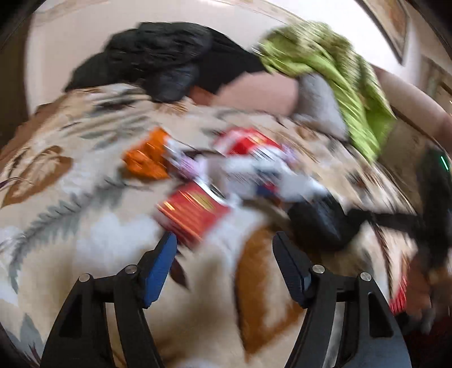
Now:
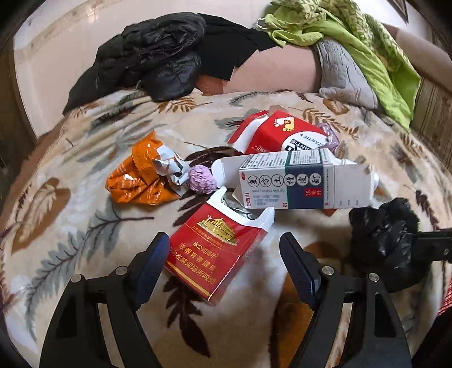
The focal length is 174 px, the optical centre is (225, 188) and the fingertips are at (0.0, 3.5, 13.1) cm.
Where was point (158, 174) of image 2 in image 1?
[163, 157]
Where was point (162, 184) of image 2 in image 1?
[163, 166]
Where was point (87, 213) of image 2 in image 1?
[92, 178]
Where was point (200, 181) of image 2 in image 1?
[189, 169]
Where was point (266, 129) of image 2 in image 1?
[242, 142]
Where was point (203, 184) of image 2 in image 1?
[192, 171]
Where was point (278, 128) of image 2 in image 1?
[251, 142]
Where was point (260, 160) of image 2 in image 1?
[236, 162]
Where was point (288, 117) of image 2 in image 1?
[260, 135]
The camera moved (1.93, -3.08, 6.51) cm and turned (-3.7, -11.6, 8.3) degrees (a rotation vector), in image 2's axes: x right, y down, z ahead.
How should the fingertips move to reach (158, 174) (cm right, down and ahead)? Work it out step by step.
Match in image 1: (163, 157)
Lens distortion: small
Corrected for the turn = (163, 157) rotated by (3.7, 11.6, -8.3) degrees = (196, 154)
Parallax in x = 196 − 158 = 38 px
Pixels from centre = 196 − 225 = -29 px
Depth = (focal length × move right − pixels from centre × move ahead) ÷ parallax = (174 × 1.93 − (-29) × 6.51) ÷ 38 = (335.82 − (-188.79)) ÷ 38 = 524.61 ÷ 38 = 13.8 cm
Right of the camera ≈ -5.5 cm
Down from the camera ≈ -1.2 cm
From the fingertips = (right, down, depth) − fingertips = (-5.5, -1.2, 13.8) − (0.0, 3.5, 13.1) = (-5.5, -4.7, 0.7) cm
Would the fingertips close on that exact spot? no
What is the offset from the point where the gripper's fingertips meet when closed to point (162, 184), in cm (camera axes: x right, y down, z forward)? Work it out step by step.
Match in image 1: (163, 166)
Lens distortion: small
Corrected for the turn = (163, 166) rotated by (3.7, 11.6, -8.3) degrees = (197, 162)
Parallax in x = 197 − 162 = 35 px
Pixels from centre = 197 − 225 = -28 px
Depth = (focal length × move right − pixels from centre × move ahead) ÷ parallax = (174 × 1.93 − (-28) × 6.51) ÷ 35 = (335.82 − (-182.28)) ÷ 35 = 518.1 ÷ 35 = 14.8 cm
Right of the camera ≈ -5.6 cm
Down from the camera ≈ -0.4 cm
From the fingertips = (right, down, depth) − fingertips = (-5.6, -0.4, 14.8) − (0.0, 3.5, 13.1) = (-5.6, -3.9, 1.7) cm
Would the fingertips close on that exact spot? no
